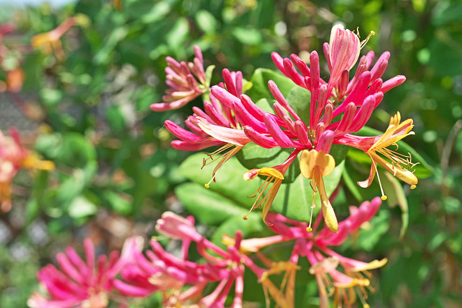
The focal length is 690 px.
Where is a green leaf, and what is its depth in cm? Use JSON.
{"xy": [223, 178], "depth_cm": 26.5}
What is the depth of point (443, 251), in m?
0.359
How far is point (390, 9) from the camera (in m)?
0.371
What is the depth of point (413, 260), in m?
0.351
